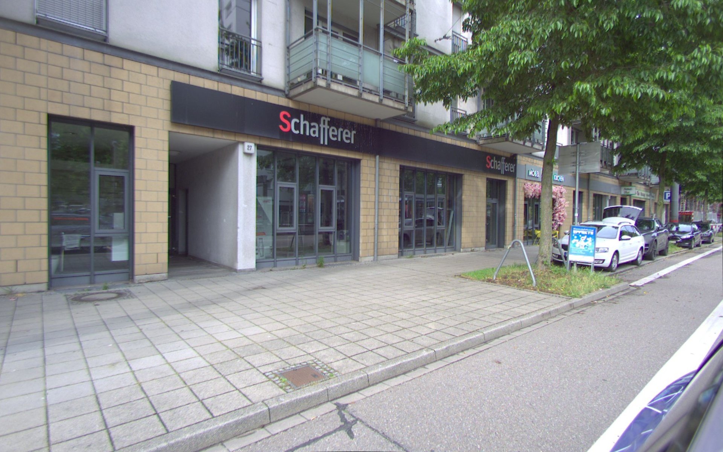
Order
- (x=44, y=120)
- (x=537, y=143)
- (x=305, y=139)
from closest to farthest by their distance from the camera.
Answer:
(x=44, y=120), (x=305, y=139), (x=537, y=143)

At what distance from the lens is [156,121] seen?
24.6 ft

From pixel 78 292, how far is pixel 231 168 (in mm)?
3933

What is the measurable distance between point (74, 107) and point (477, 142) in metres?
13.0

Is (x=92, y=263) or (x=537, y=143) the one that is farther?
(x=537, y=143)

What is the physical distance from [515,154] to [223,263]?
13345 mm

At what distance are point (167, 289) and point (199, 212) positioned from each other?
4434mm

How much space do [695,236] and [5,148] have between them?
2837 cm

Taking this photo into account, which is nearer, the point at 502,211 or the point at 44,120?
the point at 44,120

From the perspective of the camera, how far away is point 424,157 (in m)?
12.7

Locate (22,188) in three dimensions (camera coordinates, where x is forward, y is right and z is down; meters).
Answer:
(6.22, -5.56, -0.53)

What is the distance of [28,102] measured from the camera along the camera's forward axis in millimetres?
6225

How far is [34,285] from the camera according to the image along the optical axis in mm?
6343

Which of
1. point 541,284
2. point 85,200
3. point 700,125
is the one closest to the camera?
point 85,200

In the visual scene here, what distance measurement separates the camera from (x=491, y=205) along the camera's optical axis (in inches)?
716

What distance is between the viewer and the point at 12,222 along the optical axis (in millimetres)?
6171

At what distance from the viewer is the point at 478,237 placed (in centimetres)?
1519

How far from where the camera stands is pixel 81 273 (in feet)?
23.2

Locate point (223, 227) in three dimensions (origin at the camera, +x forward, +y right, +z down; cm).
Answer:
(945, -338, 14)

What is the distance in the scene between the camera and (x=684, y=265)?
12693 millimetres

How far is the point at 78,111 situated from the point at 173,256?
19.5 feet

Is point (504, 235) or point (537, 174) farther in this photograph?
point (537, 174)

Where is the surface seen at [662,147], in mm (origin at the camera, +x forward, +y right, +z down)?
(19757, 16152, -3761)
